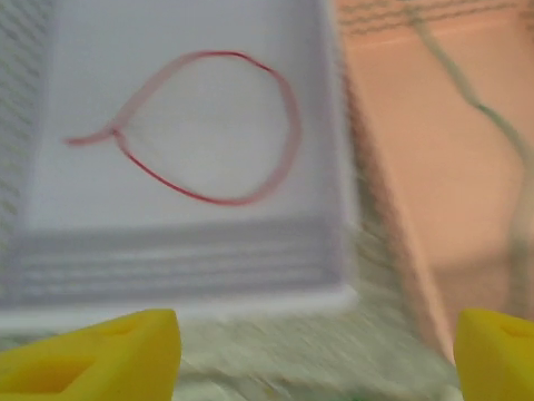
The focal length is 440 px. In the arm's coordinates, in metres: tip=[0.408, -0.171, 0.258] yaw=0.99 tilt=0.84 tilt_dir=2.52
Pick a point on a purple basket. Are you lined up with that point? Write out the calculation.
Purple basket: at (160, 274)
Where the gripper would land if lowered straight down: (302, 345)
Error right in the image ≈ -0.107 m
Error up in the image ≈ 0.048 m
Image right, in the arm's axes = (cos(yaw), sin(yaw)) = (cos(0.99), sin(0.99)) = (0.549, 0.836)
Image up, in the arm's axes = (-sin(yaw), cos(yaw)) = (-0.836, 0.549)
Move = error right × image right + error up × image up = -0.107 × (0.549, 0.836) + 0.048 × (-0.836, 0.549) = (-0.099, -0.063) m
New position = tip + move = (0.408, -0.171) + (-0.099, -0.063) = (0.309, -0.234) m
Distance to move = √((-0.099)² + (-0.063)²) = 0.117 m
Lined up (within 0.02 m)? 0.117 ≥ 0.02, so no
